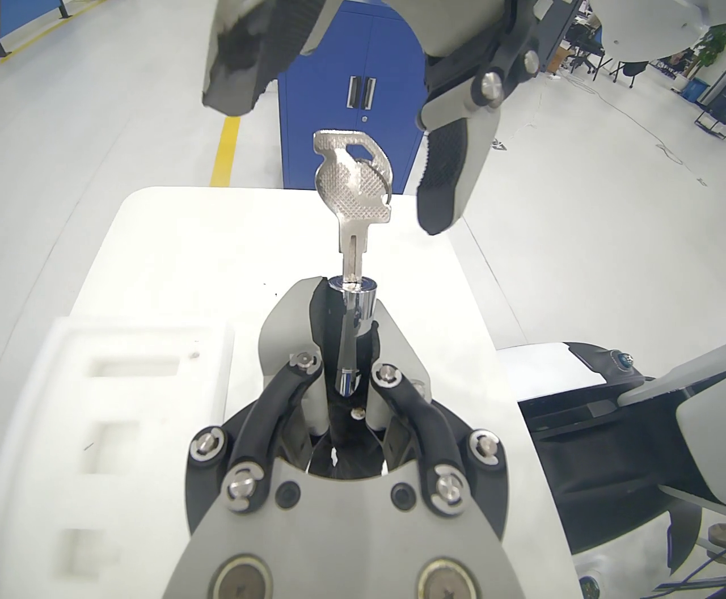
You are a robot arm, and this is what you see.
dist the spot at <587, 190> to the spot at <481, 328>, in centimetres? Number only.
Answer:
233.0
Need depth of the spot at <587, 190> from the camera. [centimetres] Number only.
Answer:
189.9
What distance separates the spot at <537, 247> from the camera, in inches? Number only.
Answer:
58.7
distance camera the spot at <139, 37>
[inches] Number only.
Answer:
94.9
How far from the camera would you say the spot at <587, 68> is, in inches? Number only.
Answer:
144.2
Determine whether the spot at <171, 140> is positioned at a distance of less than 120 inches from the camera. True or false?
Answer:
True.
